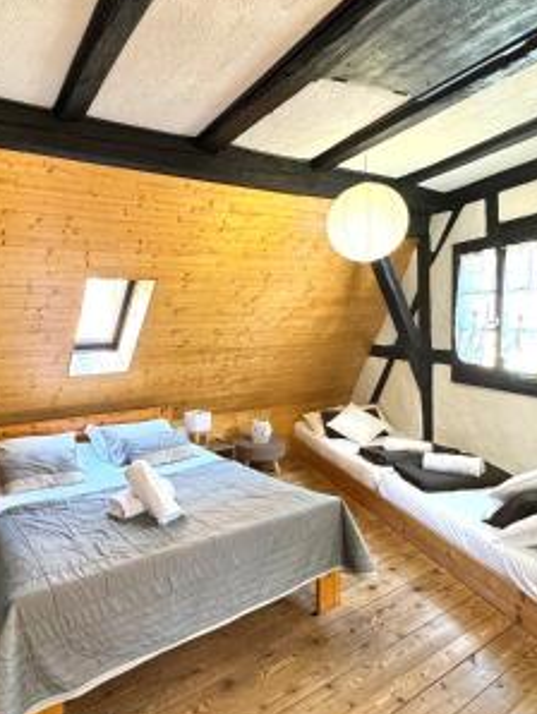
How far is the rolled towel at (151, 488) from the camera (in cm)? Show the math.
Endpoints: (131, 463), (176, 520)
Actual size ≈ 36.7 cm
Apparent size = sqrt((176 - 131)^2 + (520 - 463)^2) = 73 px
Focal length ≈ 460 px
Distance = focal length * actual size / apparent size = 460 * 36.7 / 73 = 231.3 cm
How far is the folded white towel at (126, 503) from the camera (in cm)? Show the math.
Endpoints: (107, 510), (145, 510)
Actual size ≈ 19.3 cm
Apparent size = 145 - 107 = 38 px
Distance = focal length * actual size / apparent size = 460 * 19.3 / 38 = 233.6 cm
